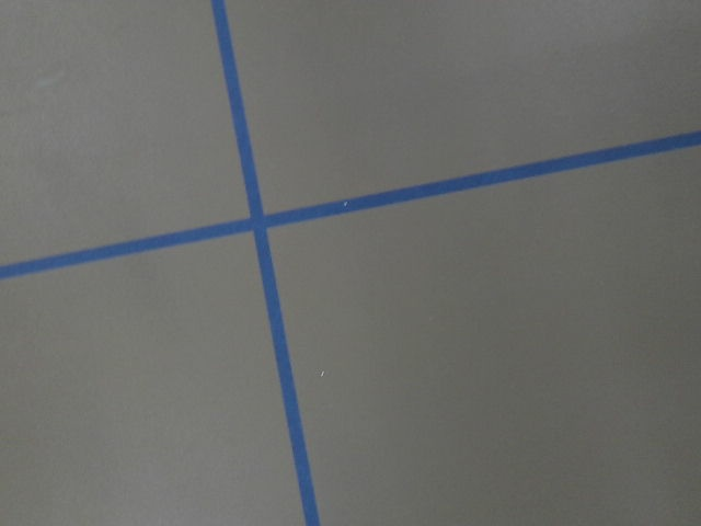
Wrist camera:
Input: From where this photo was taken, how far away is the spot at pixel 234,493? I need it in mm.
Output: It's 362 millimetres away.
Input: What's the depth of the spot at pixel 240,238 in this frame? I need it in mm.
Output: Looks like 369 millimetres.
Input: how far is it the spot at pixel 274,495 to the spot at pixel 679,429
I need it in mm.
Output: approx 284 millimetres
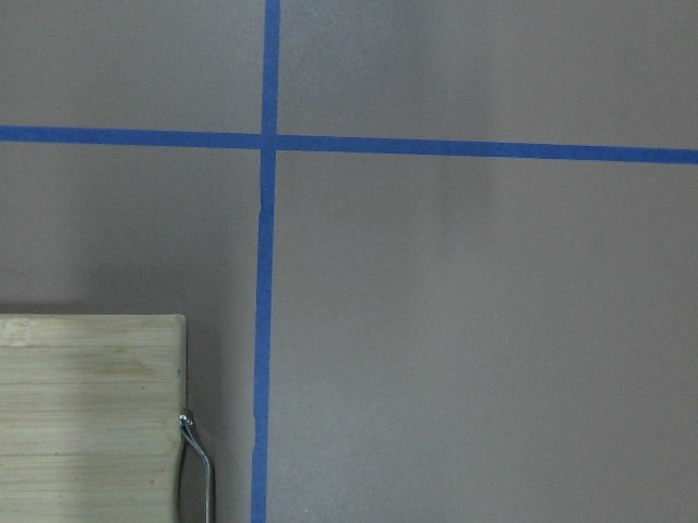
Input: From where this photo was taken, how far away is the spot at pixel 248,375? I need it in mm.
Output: It's 338 millimetres away.
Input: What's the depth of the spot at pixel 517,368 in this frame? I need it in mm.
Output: Looks like 349 millimetres.
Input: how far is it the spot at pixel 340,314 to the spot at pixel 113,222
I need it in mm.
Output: approx 162 millimetres
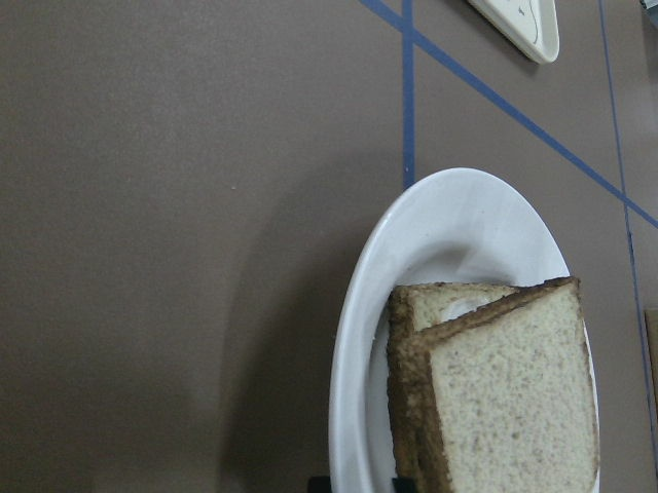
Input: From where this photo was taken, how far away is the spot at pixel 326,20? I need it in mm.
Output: It's 226 millimetres away.
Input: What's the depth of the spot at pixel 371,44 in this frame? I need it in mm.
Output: Looks like 247 millimetres.
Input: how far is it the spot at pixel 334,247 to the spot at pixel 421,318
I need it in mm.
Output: approx 56 millimetres
